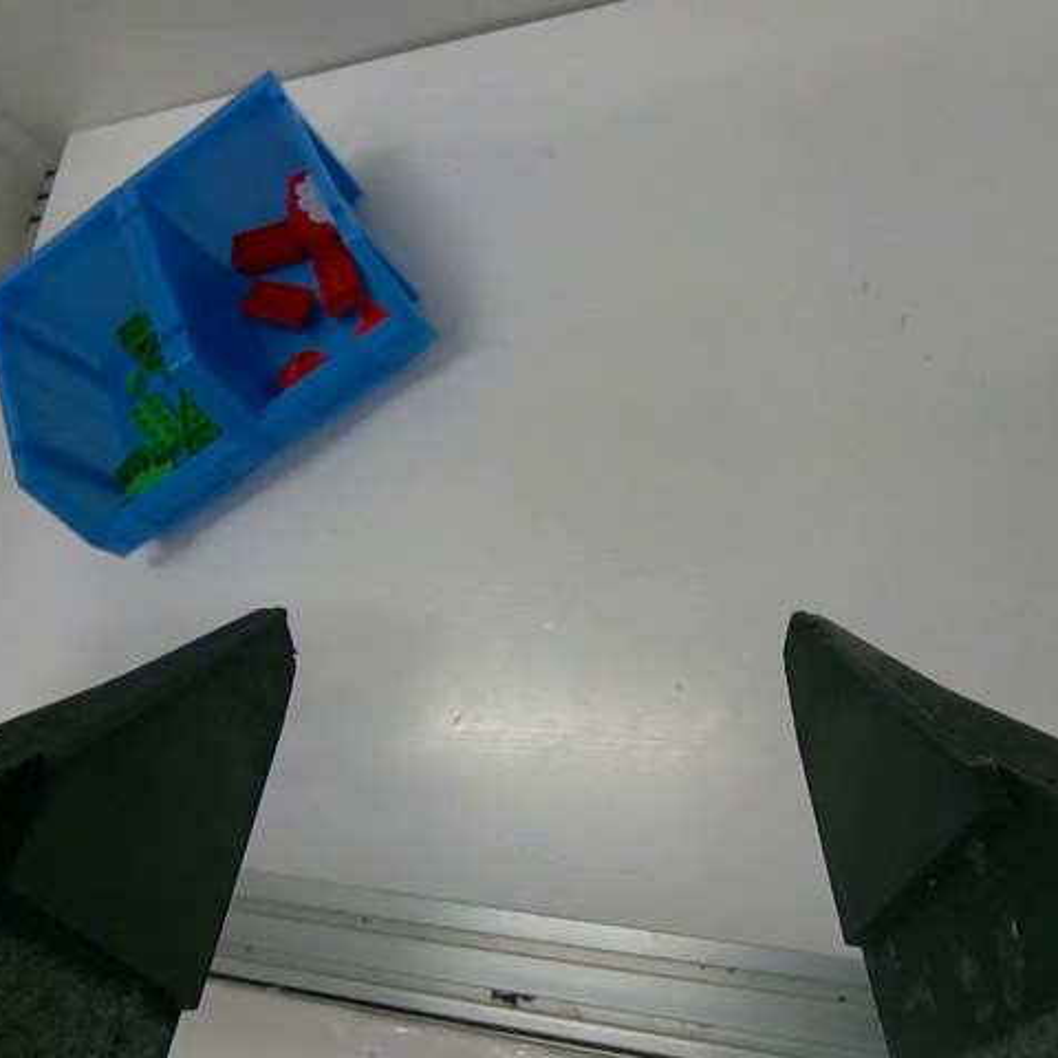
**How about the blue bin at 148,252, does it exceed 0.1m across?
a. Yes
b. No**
a

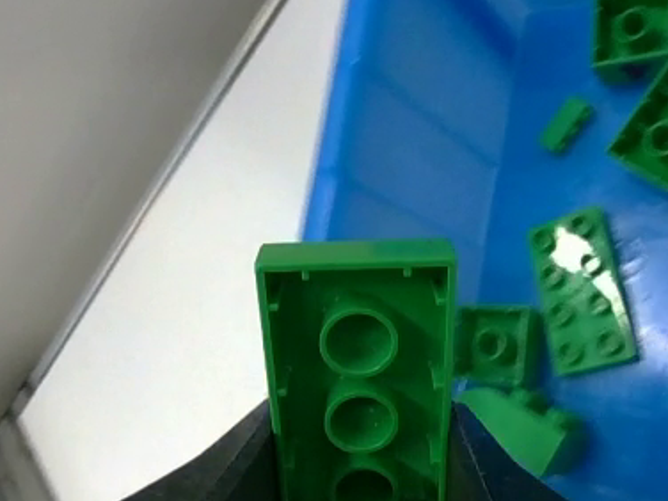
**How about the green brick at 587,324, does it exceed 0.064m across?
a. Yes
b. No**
b

